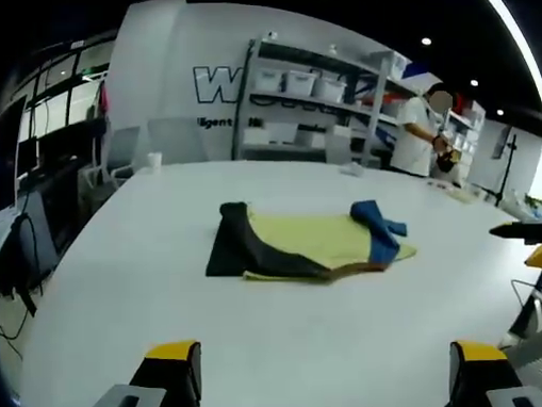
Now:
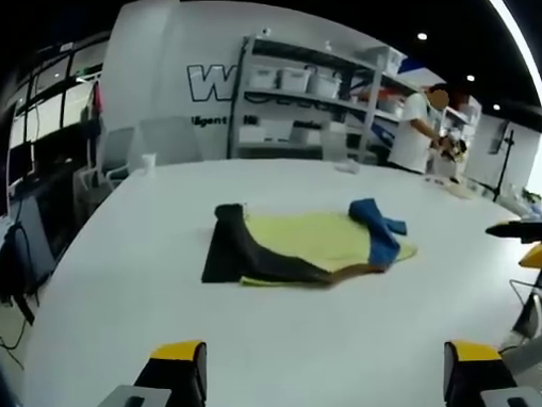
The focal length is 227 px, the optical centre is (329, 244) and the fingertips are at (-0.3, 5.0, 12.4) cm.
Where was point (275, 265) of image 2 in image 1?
[277, 262]
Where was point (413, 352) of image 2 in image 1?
[413, 348]
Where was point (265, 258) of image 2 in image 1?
[268, 254]
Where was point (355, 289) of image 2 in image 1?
[355, 286]
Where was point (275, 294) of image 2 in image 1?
[277, 289]
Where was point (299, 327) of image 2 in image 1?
[300, 321]
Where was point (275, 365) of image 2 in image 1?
[274, 358]
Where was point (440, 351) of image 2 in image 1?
[444, 350]
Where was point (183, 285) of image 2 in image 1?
[187, 278]
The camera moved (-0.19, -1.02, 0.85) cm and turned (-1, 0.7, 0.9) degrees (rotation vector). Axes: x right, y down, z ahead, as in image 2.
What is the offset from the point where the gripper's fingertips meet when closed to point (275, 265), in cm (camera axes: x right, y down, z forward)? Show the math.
Match in image 1: (277, 262)
Lens distortion: small
With the camera's turn undone = (277, 262) rotated by (1, -0.7, -0.9) degrees = (274, 259)
Disparity in y = 259 - 265 = -6 px, too small to triangulate
Depth ~ 34.4 cm
Right of the camera ~ -8.4 cm
Down from the camera ~ 3.4 cm
Offset = (right, down, depth) - fingertips = (-8.4, 3.4, 34.4) - (-0.3, 5.0, 12.4) = (-8.1, -1.6, 22.0) cm
Between the fingers? no
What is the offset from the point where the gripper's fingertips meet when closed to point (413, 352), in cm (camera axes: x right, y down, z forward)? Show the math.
Match in image 1: (413, 348)
Lens distortion: too large to triangulate
Depth ~ 25.7 cm
Right of the camera ~ 11.0 cm
Down from the camera ~ 14.0 cm
Offset = (right, down, depth) - fingertips = (11.0, 14.0, 25.7) - (-0.3, 5.0, 12.4) = (11.3, 9.0, 13.3) cm
Between the fingers? no
